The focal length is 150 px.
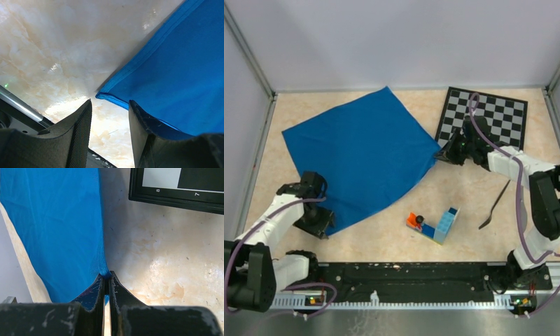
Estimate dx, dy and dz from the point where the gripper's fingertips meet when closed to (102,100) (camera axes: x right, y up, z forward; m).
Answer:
(-0.009, 0.001, 0.012)

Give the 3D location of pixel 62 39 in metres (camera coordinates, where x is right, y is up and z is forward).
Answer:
(-0.036, 0.032, 0.109)

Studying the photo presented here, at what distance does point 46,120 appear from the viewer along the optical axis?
18.7 centimetres

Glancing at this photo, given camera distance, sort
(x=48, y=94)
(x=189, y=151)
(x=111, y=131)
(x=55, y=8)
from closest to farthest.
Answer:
(x=189, y=151) < (x=55, y=8) < (x=48, y=94) < (x=111, y=131)

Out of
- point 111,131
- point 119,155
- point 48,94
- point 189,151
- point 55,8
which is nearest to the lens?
point 189,151

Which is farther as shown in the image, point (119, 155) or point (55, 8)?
point (119, 155)

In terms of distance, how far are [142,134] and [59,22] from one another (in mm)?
88

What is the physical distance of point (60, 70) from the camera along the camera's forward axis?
130 mm

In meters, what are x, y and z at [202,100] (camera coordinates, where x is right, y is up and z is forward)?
(0.093, -0.017, 0.156)

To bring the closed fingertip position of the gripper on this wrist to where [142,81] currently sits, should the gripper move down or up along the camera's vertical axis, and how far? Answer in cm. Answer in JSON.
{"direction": "up", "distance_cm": 2.2}

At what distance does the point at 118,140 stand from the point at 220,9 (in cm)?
19.8

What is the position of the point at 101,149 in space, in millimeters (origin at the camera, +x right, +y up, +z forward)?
(-18, -110, 253)

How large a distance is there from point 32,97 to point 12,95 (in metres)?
0.020

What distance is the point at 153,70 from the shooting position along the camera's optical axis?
12.8cm

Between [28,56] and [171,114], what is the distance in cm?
15.6

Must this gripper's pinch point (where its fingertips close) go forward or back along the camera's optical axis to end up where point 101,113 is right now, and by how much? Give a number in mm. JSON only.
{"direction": "forward", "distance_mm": 28}

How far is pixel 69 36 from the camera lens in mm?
108

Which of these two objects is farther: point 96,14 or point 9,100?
point 9,100

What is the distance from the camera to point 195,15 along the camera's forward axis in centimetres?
9.7

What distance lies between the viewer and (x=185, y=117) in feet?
0.582

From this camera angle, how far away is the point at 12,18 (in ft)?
0.321

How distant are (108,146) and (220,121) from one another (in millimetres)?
162

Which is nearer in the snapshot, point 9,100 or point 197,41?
point 197,41

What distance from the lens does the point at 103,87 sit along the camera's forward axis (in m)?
0.145

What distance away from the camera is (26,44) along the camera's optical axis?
0.112 m

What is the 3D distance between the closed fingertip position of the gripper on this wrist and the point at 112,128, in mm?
67
